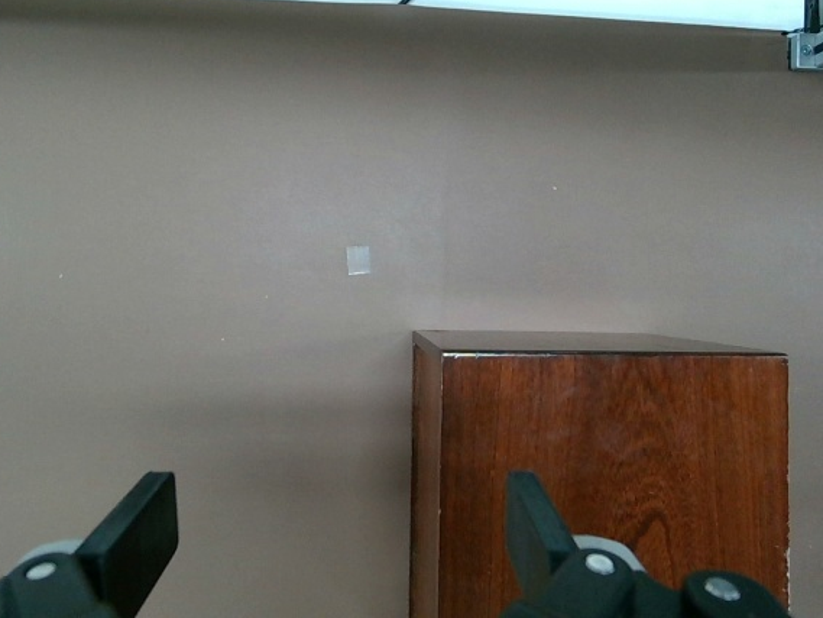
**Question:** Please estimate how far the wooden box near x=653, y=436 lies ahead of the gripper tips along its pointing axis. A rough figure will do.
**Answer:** 232 millimetres from the fingertips.

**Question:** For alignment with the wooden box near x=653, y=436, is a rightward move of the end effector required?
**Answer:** yep

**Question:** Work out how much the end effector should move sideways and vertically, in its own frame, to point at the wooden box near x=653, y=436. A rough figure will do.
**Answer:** You'd move 209 millimetres to the right and 73 millimetres down.

